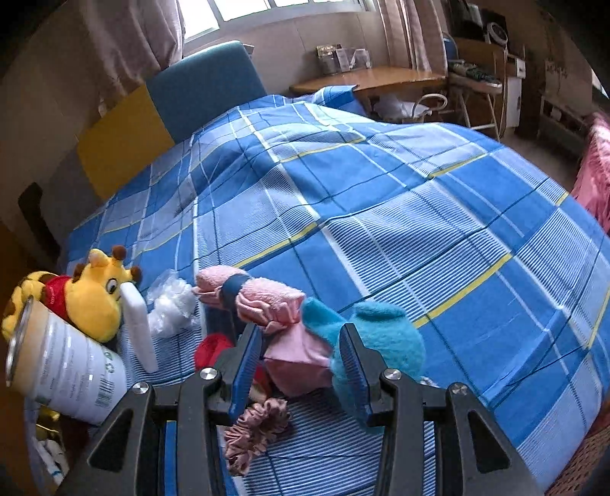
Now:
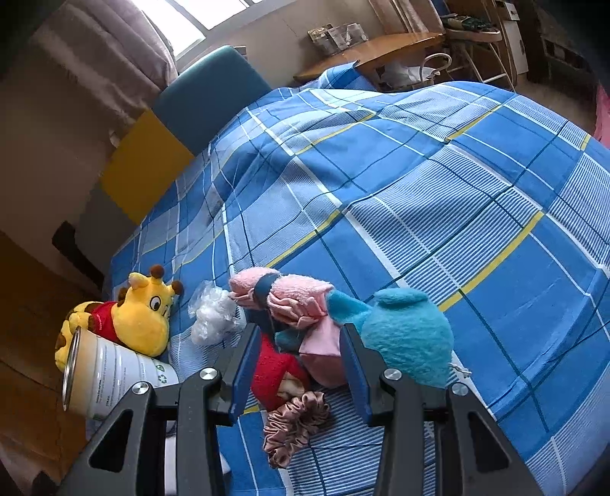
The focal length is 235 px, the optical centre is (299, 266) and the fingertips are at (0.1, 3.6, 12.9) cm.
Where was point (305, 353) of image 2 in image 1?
[271, 358]
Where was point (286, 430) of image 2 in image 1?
[247, 437]
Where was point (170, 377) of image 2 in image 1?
[118, 367]
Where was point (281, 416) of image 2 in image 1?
[243, 421]
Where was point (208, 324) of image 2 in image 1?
[165, 317]
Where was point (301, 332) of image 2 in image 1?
[267, 338]
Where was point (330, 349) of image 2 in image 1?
[299, 356]
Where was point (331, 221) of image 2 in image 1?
[306, 233]
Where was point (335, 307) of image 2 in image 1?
[309, 315]
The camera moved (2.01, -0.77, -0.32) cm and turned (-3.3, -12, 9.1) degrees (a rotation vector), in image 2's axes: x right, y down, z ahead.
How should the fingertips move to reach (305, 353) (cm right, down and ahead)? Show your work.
Same point in image 1: (271, 358)
Lens distortion: small
Corrected for the turn = (271, 358) rotated by (3.3, 12, -9.1) degrees = (334, 342)
Parallax in x = 334 - 305 = 29 px
Pixels from centre = 334 - 299 = 35 px
Depth = (focal length * move right - pixels from centre * move ahead) / parallax = (235 * 2.01 - 35 * (-0.32)) / 29 = (472.35 - (-11.2)) / 29 = 483.55 / 29 = 16.7 cm
Right of the camera ~ 0.4 cm
Down from the camera ~ 6.4 cm
Offset = (right, down, depth) - fingertips = (0.4, 6.4, 16.7) - (0.1, 3.6, 12.9) = (0.3, 2.8, 3.8) cm
Is that point where the fingertips would close? no
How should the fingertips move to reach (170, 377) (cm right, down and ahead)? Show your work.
Same point in image 1: (118, 367)
Lens distortion: too large to triangulate
Depth by eye ~ 27.4 cm
Right of the camera ~ -18.6 cm
Down from the camera ~ 15.9 cm
Offset = (right, down, depth) - fingertips = (-18.6, 15.9, 27.4) - (0.1, 3.6, 12.9) = (-18.7, 12.3, 14.5) cm
Is that point where the fingertips would close? no
